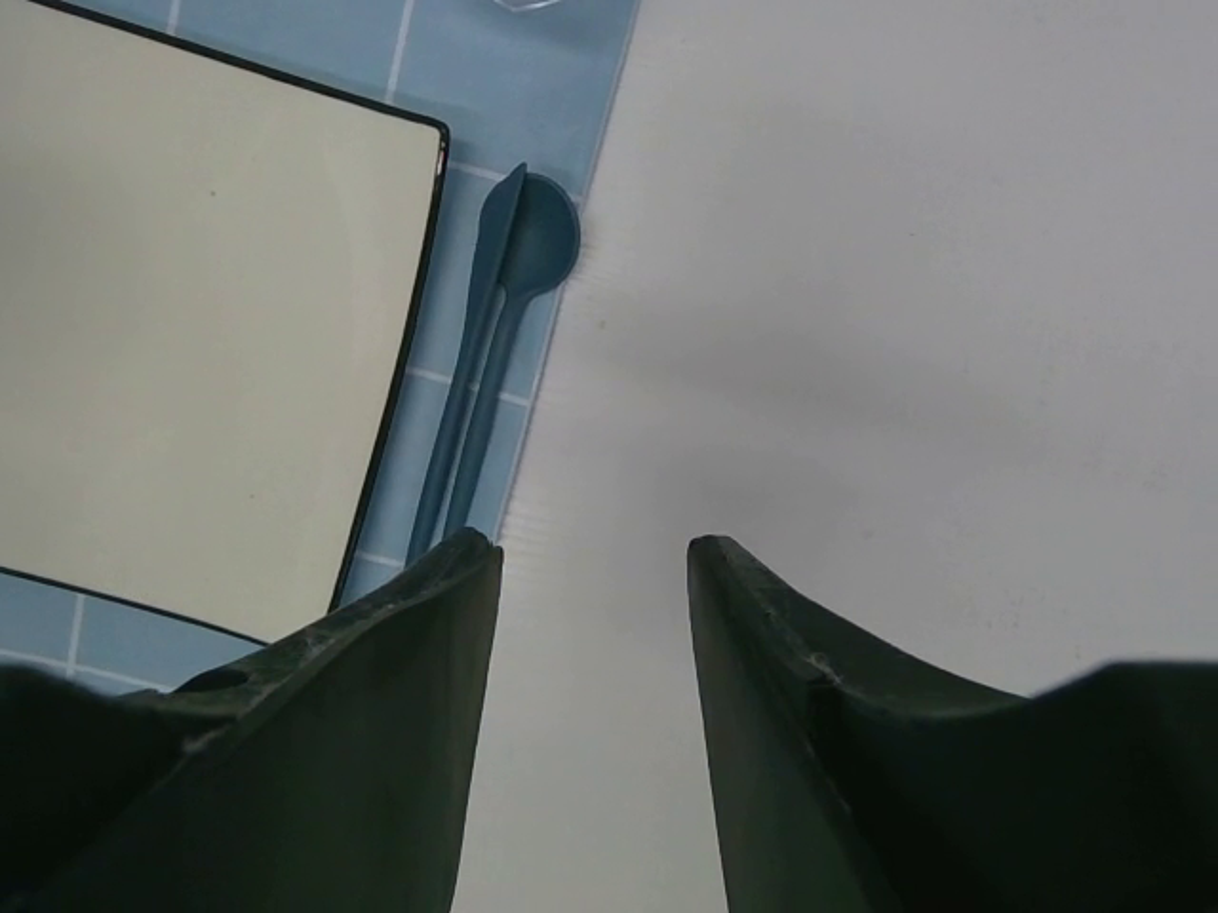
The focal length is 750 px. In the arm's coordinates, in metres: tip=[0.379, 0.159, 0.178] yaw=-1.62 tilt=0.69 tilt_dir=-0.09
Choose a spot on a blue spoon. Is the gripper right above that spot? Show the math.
Blue spoon: pixel (543, 246)
Spot straight below the gripper: (582, 424)
Offset right in the image ≈ -0.014 m
Offset up in the image ≈ 0.070 m
Image right, in the arm's axes = (cos(yaw), sin(yaw)) = (cos(-1.62), sin(-1.62)) = (-0.049, -0.999)
Image up, in the arm's axes = (-sin(yaw), cos(yaw)) = (0.999, -0.049)
Move = offset right · image right + offset up · image up = -0.014 · (-0.049, -0.999) + 0.070 · (0.999, -0.049) = (0.071, 0.011) m
Target = tip + move = (0.379, 0.159) + (0.071, 0.011) = (0.450, 0.170) m
Distance to move = √(0.071² + 0.011²) = 0.072 m
Lined up (within 0.02 m)? 0.072 ≥ 0.02, so no
